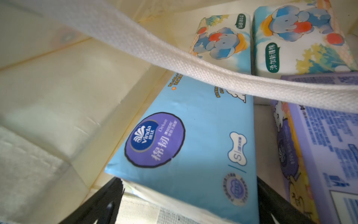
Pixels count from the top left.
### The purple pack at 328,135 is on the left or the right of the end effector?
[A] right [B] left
A

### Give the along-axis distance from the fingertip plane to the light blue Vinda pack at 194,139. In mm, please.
12 millimetres

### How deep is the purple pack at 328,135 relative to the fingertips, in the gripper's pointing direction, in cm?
0.5 centimetres

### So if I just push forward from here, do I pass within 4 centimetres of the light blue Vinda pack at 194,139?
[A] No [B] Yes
B

